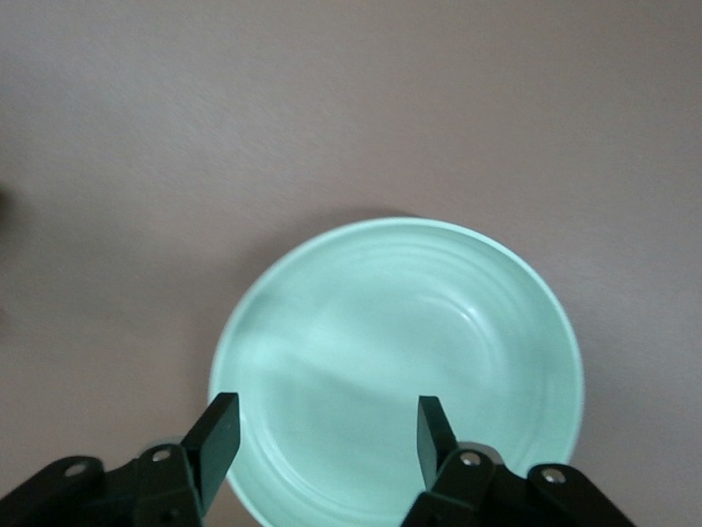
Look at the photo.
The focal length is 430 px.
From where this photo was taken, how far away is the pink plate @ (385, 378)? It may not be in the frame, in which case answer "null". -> null
